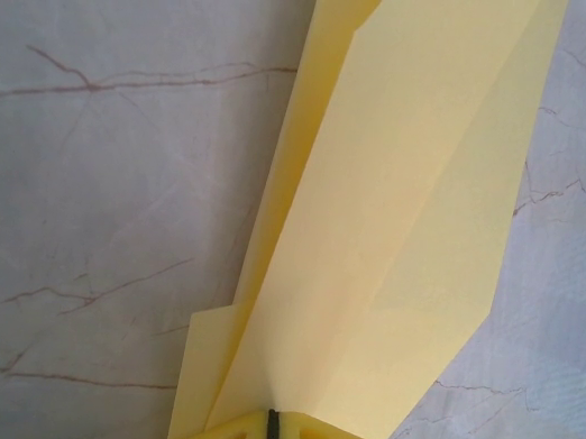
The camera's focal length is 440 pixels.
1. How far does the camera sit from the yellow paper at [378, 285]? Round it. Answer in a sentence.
It's about 10 centimetres away.
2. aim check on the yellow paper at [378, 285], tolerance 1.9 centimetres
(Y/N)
N
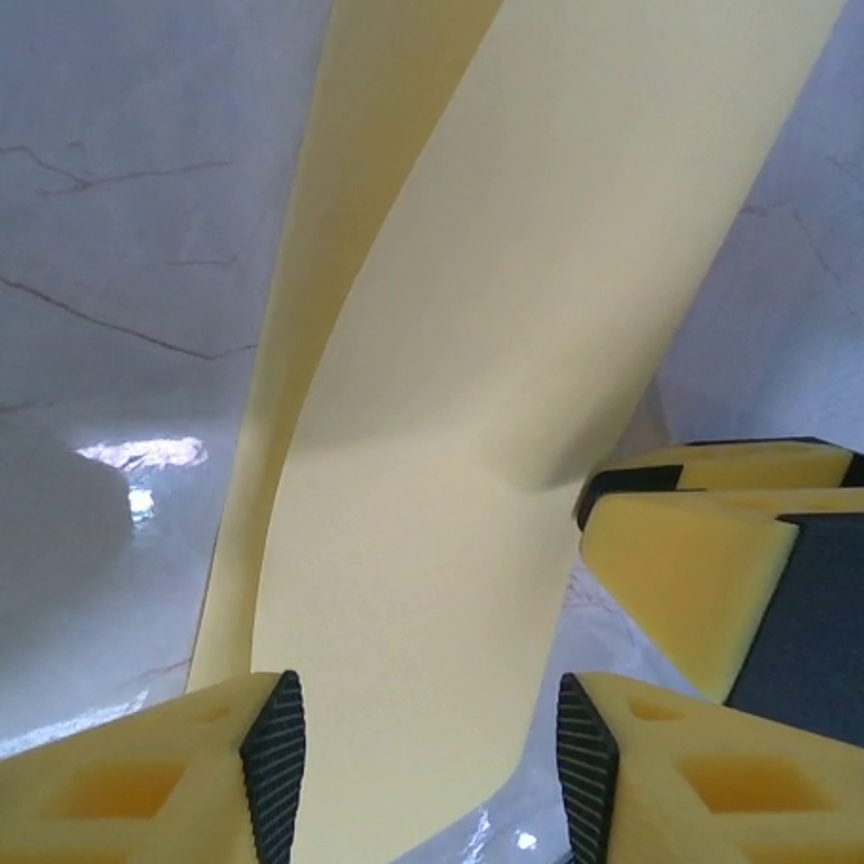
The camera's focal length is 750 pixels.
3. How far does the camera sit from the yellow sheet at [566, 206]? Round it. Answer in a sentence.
It's about 12 centimetres away.
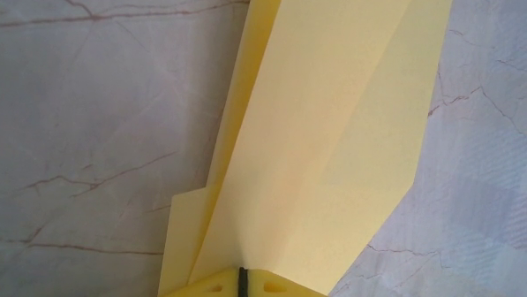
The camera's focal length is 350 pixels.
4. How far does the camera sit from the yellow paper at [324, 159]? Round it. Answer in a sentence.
It's about 10 centimetres away.
